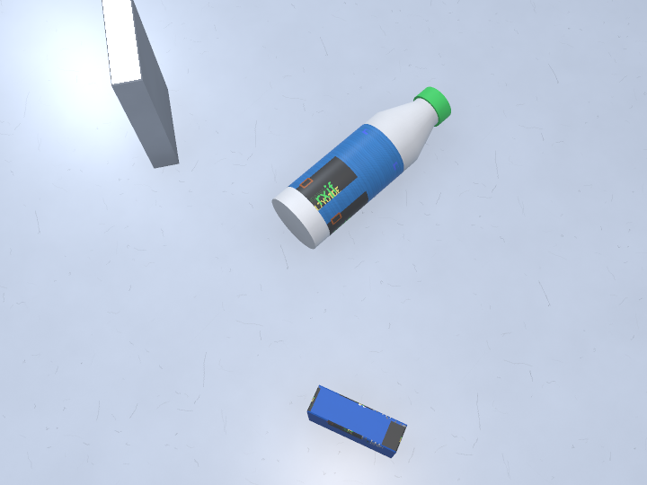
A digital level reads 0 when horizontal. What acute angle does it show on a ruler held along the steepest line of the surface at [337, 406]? 0°
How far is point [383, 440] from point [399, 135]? 22.7 cm
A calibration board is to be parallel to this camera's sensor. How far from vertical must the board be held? 68°
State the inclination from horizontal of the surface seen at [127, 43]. 0°
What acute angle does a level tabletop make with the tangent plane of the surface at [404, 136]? 28°
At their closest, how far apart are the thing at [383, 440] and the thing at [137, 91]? 22.5 cm
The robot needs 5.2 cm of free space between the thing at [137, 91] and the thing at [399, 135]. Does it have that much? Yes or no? Yes
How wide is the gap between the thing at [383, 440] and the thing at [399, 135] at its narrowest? 10.8 cm
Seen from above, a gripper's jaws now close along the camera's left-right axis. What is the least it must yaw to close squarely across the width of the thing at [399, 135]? 49°
